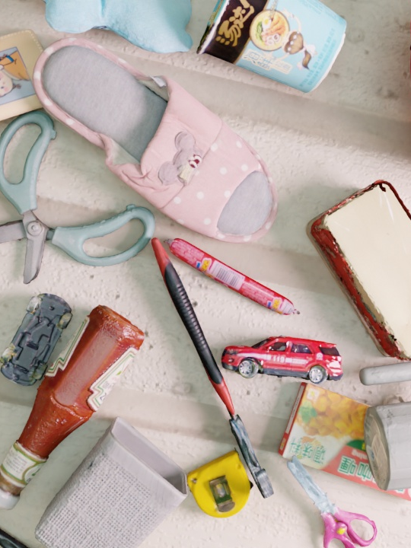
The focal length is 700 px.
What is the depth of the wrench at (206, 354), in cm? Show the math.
Edges: (152, 238), (267, 498)
True size across the view ≈ 27.8 cm
Apparent size = √((267 - 152)² + (498 - 238)²) = 284 px
Distance from the camera = focal length · true size / apparent size = 700 · 27.8 / 284 = 68.5 cm
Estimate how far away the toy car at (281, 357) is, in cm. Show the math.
Edges: (222, 353), (342, 364)
True size across the view ≈ 11.9 cm
Apparent size = √((342 - 222)² + (364 - 353)²) = 121 px
Distance from the camera = focal length · true size / apparent size = 700 · 11.9 / 121 = 68.8 cm
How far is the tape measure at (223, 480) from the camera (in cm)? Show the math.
Edges: (195, 500), (247, 474)
True size across the view ≈ 5.8 cm
Apparent size = √((247 - 195)² + (500 - 474)²) = 58 px
Distance from the camera = focal length · true size / apparent size = 700 · 5.8 / 58 = 70.0 cm
